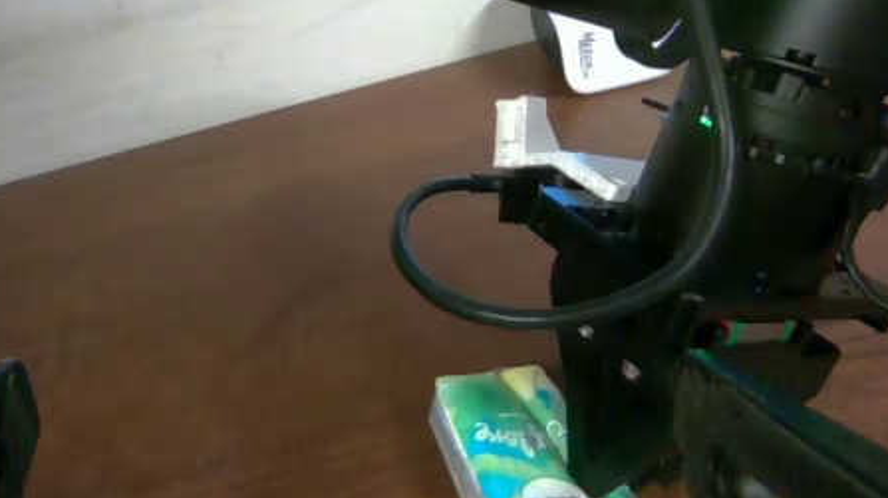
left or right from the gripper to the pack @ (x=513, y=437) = right
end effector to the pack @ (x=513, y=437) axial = 101 millimeters
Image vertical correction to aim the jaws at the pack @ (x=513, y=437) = down
